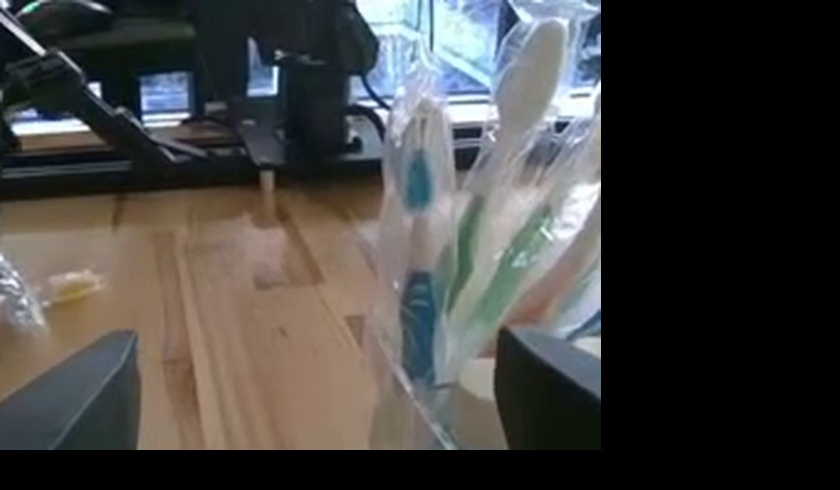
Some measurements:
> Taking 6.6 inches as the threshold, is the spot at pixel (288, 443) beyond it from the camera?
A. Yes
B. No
A
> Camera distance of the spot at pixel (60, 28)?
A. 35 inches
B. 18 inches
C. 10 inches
A
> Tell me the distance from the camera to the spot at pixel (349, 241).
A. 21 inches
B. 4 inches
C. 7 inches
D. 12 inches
A
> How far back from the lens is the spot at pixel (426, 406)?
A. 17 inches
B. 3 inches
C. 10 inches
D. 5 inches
C
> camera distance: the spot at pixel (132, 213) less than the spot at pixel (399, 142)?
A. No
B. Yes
A
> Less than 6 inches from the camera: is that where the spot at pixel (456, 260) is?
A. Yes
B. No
B
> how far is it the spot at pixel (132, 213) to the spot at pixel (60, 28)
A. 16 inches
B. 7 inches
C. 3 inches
A
